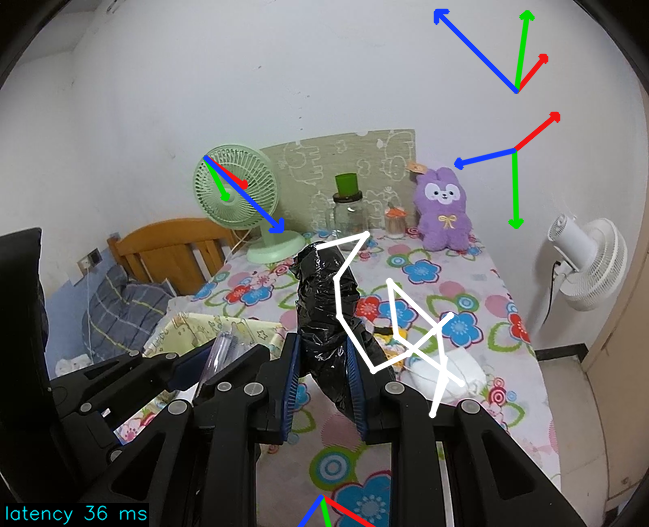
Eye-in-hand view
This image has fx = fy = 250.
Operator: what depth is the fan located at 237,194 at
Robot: ~0.502 metres
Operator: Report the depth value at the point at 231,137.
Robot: ~0.646 metres
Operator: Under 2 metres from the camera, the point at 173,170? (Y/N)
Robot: Y
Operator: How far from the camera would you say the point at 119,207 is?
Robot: ~0.904 metres
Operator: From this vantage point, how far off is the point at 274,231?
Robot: ~0.804 metres
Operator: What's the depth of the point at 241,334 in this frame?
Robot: ~0.319 metres
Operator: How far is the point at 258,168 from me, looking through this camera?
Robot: ~0.482 metres
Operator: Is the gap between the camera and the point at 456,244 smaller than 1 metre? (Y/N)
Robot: Y
